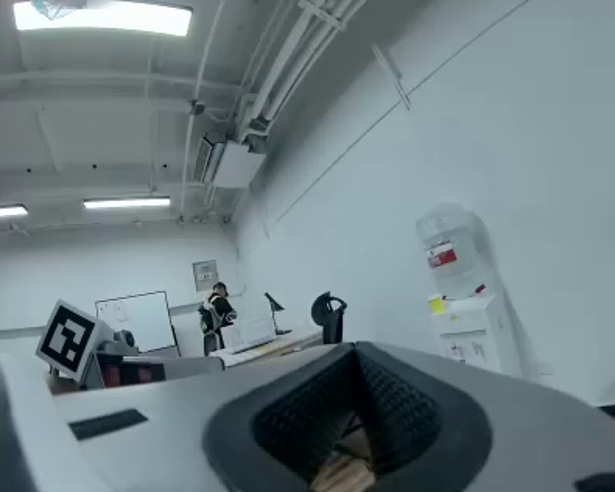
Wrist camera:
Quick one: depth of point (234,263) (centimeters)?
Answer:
485.6 cm
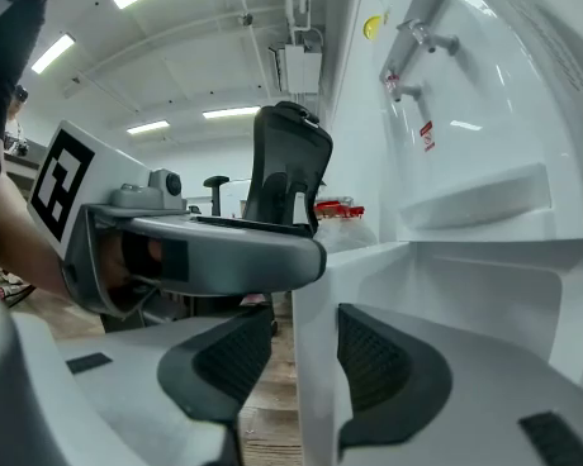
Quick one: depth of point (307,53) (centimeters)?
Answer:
191.2 cm
